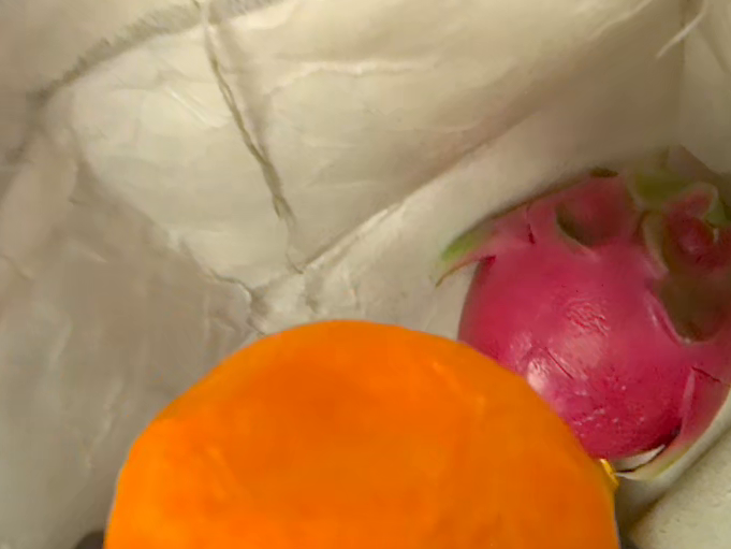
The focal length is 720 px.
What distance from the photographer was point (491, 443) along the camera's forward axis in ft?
0.281

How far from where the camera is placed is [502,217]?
0.840 feet

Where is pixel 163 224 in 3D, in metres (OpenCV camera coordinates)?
(-0.058, -0.015, 0.207)

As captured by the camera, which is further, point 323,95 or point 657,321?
point 657,321

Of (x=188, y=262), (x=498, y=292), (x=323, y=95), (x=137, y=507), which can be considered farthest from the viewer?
(x=498, y=292)

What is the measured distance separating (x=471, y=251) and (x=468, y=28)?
0.129 metres

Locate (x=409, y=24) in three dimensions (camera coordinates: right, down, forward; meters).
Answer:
(0.009, -0.047, 0.140)

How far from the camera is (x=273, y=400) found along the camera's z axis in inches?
3.42

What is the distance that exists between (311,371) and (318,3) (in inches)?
2.97

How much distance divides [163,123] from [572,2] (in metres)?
0.097

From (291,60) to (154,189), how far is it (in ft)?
0.201

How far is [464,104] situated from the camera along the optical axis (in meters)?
0.171

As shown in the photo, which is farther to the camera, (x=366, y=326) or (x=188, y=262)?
(x=188, y=262)

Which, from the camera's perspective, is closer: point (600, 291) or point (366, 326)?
point (366, 326)

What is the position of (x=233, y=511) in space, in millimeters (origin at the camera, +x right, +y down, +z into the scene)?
(-14, 22, 79)

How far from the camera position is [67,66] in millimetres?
152

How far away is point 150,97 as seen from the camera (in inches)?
6.42

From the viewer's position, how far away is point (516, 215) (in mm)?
253

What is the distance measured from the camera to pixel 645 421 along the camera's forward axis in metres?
0.250

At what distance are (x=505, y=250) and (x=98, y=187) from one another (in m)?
0.135

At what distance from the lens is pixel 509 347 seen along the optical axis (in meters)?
0.247

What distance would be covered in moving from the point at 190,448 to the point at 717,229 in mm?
207

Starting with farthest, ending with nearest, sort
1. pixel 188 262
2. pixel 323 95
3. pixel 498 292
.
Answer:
1. pixel 498 292
2. pixel 188 262
3. pixel 323 95
